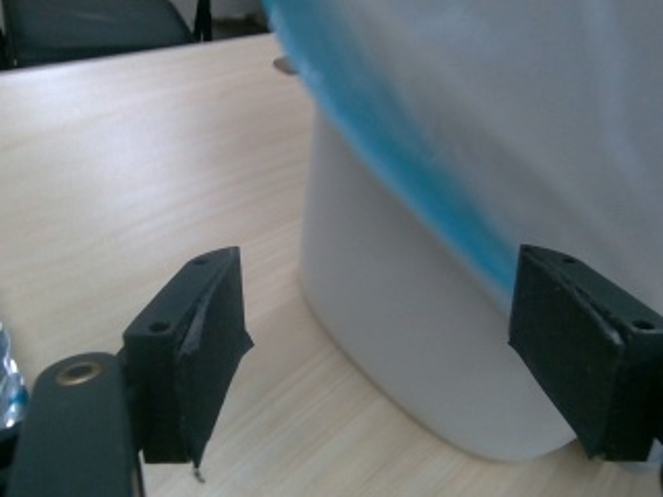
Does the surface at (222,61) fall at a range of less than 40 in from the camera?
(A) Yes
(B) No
A
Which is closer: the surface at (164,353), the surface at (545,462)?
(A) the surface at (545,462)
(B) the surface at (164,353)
B
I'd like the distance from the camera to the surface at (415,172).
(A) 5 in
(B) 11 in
A
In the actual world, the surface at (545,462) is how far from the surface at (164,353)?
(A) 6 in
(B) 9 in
B
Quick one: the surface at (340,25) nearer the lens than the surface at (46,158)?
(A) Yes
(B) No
A
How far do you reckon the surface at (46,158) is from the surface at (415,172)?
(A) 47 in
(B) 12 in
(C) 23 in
B
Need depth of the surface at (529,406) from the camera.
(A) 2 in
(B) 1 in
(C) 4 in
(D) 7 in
D
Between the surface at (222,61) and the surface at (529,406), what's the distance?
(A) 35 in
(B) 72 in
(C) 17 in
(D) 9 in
C
